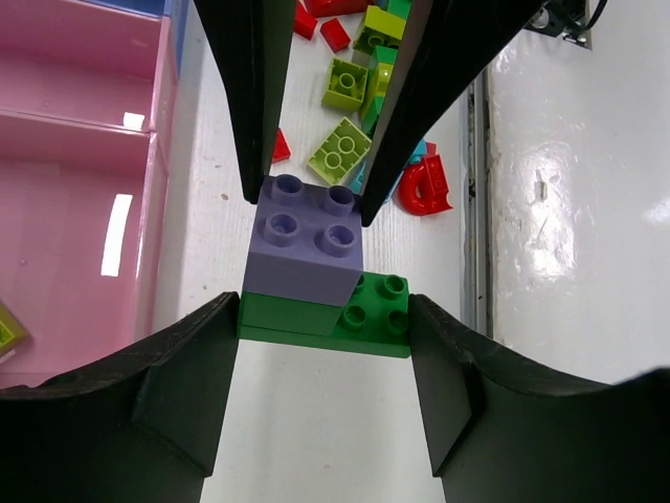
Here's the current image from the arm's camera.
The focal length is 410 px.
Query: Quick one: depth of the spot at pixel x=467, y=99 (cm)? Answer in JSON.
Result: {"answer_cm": 39.7}
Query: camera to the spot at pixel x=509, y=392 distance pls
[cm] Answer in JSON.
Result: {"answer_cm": 6.1}
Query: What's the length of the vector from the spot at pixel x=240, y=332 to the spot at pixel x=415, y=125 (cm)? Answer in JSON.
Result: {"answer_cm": 8.6}
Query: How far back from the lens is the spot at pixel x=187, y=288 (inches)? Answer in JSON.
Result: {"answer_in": 11.8}
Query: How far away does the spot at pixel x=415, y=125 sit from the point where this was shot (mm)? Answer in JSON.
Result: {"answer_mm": 96}
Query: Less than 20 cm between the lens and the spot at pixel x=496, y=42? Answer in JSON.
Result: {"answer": true}
